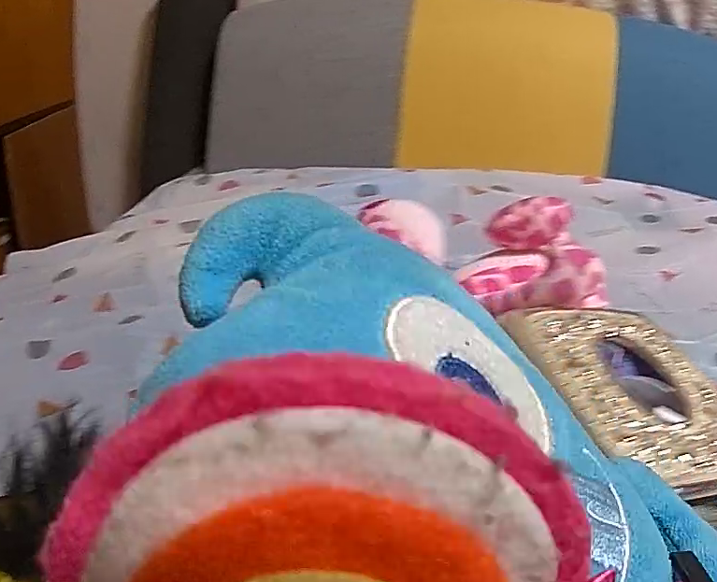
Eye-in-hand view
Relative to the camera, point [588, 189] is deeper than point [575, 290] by 50.4 cm.
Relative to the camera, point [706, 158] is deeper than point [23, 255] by 16.4 cm.
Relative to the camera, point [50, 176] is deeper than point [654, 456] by 104.1 cm.
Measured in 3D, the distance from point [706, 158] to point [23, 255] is 116.8 cm.
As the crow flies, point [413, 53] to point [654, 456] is 91.9 cm.
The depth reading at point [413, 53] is 98.9 cm.
